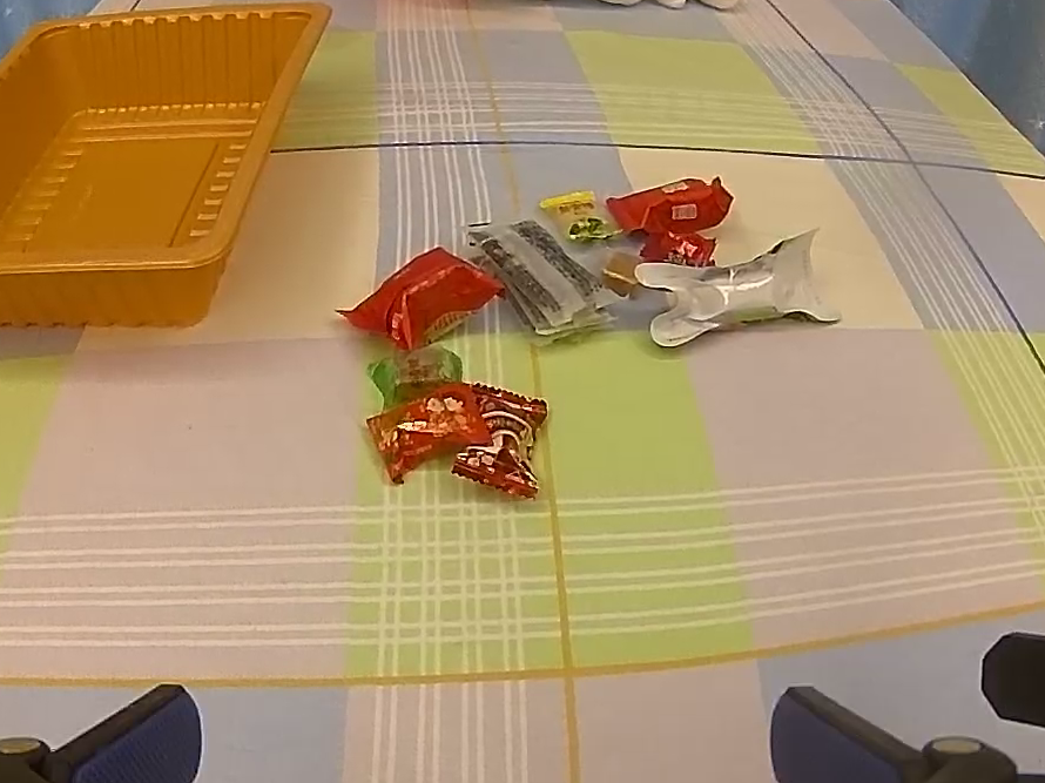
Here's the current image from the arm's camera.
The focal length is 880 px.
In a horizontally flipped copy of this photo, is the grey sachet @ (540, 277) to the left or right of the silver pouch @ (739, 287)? Right.
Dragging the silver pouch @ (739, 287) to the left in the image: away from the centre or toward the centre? Toward the centre.
